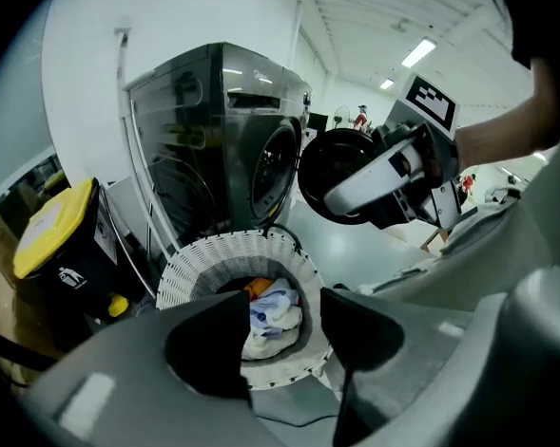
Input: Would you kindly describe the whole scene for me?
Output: A gripper's jaws reach toward a woven basket holding some laundry, with a dark front-loading machine standing behind it. A bin stands to the left, and on the right an arm extends into view beside a device with a black-and-white marker. The room has pale walls and bright ceiling lights.
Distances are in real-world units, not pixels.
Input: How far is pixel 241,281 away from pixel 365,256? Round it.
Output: 83 cm
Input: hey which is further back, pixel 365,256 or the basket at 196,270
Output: pixel 365,256
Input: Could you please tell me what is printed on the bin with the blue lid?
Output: The lid is actually yellow; there's a white litter-disposal symbol.
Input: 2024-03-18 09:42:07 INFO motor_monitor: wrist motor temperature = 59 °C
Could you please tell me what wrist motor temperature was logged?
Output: 59 °C
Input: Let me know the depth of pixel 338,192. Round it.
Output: 12 cm
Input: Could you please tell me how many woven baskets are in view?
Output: There is one woven basket in view.
